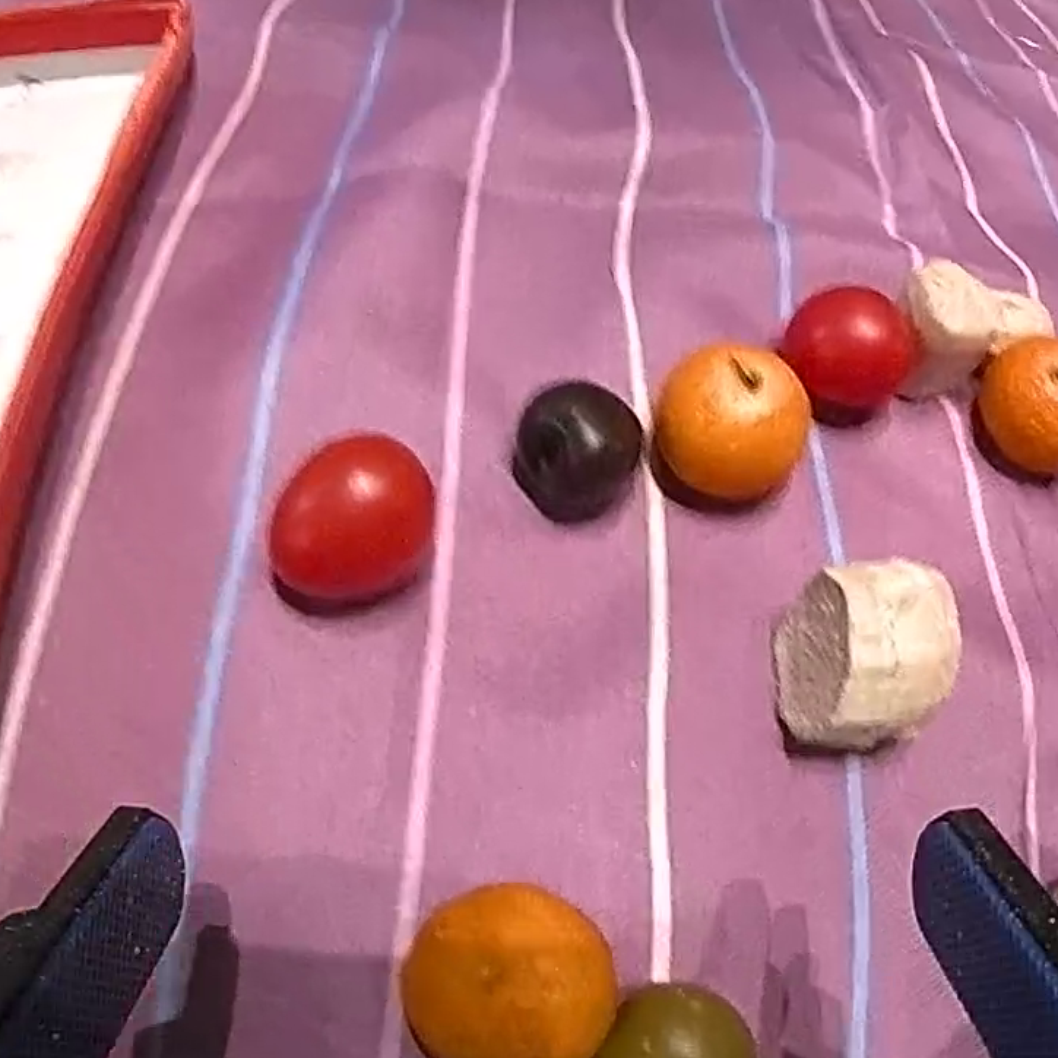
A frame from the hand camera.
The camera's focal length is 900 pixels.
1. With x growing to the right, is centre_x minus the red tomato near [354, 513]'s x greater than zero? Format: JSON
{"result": "yes"}
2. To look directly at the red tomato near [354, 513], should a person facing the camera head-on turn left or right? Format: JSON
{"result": "right"}
